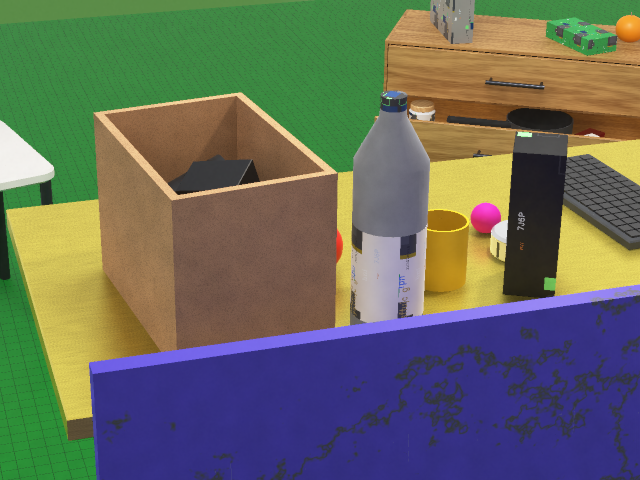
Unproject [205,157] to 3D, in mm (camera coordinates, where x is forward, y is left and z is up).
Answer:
(1902, 151, 108)

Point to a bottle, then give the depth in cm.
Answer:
(389, 218), 164.0 cm

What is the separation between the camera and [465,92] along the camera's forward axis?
12.030 feet

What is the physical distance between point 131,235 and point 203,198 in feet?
0.639

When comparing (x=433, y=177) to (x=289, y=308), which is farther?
(x=433, y=177)

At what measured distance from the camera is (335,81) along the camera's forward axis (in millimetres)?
5519

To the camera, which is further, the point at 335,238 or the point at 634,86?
the point at 634,86

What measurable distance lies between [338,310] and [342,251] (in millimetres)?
112

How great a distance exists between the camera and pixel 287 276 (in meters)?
1.679

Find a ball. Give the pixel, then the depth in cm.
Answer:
(485, 217), 200.6 cm

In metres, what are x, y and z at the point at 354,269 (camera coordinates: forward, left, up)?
(1.697, -0.040, -0.035)

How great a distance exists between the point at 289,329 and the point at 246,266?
10.8cm

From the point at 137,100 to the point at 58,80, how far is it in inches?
15.32

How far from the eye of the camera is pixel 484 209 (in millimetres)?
2010

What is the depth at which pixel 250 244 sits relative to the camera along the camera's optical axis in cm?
164.1

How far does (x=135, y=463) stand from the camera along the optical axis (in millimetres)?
1258

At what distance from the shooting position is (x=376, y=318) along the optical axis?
1697mm

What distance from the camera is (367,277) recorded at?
1681 mm
